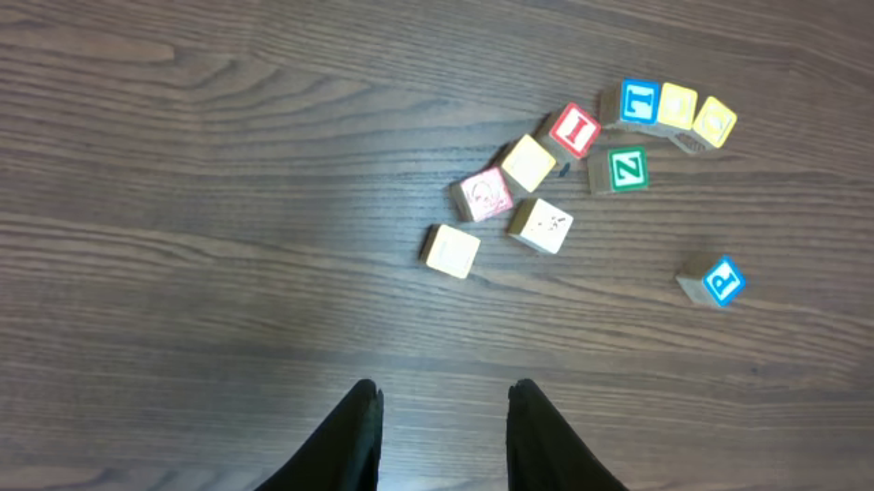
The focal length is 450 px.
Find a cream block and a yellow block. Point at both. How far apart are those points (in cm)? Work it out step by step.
Cream block: pixel (542, 225), depth ≈ 31.1 cm
Yellow block: pixel (451, 250), depth ≈ 30.0 cm
Difference in the image plane ≈ 6.7 cm
Depth difference = 31.1 - 30.0 = 1.1 cm
Straight-line distance = √(difference in the image plane² + depth difference²) = √(6.7² + 1.1²) = 6.8 cm
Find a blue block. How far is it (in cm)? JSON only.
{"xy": [720, 281], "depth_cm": 34.1}
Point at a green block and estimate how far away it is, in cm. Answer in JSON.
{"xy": [626, 169], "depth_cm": 32.1}
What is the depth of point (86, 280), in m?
0.286
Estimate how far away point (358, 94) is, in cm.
31.3
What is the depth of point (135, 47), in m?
0.285
